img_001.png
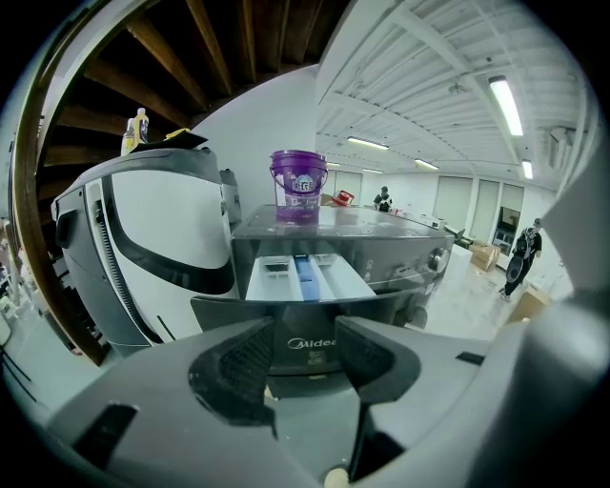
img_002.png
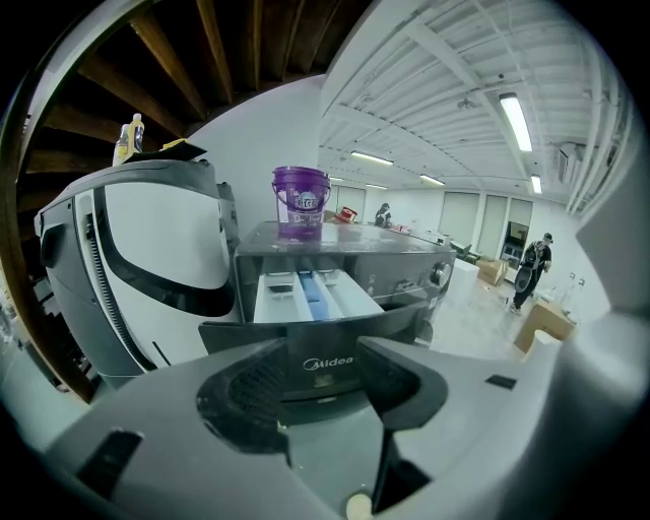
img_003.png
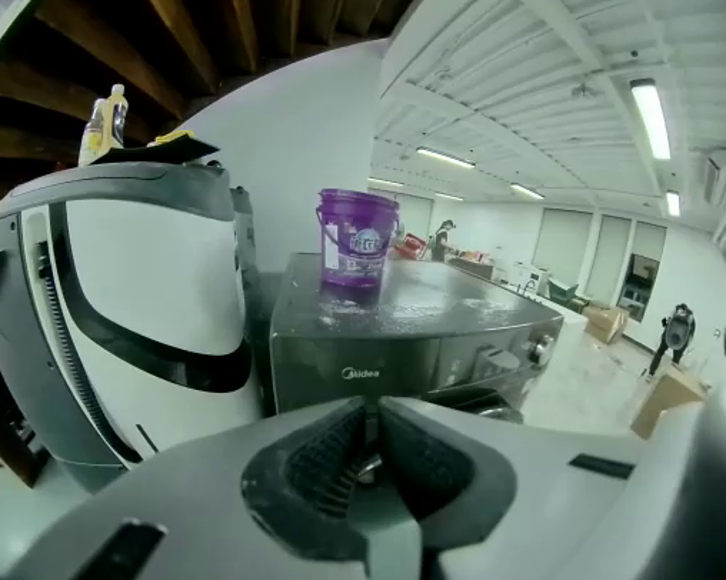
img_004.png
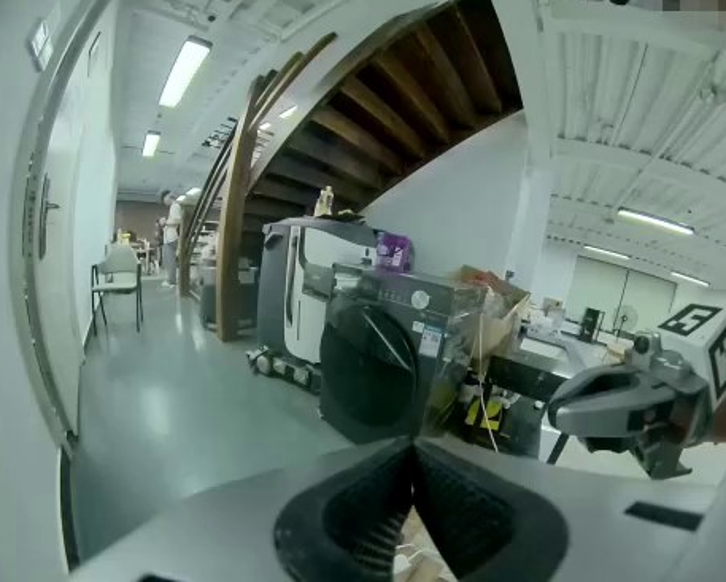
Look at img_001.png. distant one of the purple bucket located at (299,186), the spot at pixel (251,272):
the purple bucket located at (299,186)
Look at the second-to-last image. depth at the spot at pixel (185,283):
31.7 cm
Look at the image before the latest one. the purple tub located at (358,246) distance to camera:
39.8 cm
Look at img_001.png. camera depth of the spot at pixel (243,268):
23.6 cm
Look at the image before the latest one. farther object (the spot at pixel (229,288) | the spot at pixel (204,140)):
the spot at pixel (204,140)
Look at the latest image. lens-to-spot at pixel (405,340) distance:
83.5 cm
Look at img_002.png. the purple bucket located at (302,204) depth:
39.3 cm
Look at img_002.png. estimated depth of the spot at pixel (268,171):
140.0 cm
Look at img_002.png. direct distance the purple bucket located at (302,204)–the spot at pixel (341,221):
53.9 cm
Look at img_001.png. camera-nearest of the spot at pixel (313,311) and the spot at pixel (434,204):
the spot at pixel (313,311)
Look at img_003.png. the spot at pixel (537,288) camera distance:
438.9 cm
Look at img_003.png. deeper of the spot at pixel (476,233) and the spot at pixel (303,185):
the spot at pixel (476,233)
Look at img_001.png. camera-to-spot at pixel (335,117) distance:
247.4 cm
